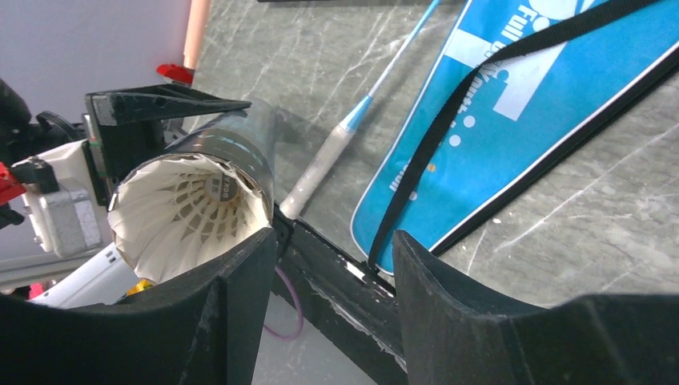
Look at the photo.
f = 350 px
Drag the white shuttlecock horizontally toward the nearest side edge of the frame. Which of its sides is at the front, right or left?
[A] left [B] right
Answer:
A
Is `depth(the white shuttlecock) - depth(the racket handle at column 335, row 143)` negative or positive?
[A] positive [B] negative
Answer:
B
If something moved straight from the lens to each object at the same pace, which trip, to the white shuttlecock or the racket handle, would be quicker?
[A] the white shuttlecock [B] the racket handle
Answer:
A
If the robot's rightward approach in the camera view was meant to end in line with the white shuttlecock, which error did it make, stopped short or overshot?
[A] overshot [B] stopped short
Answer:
A
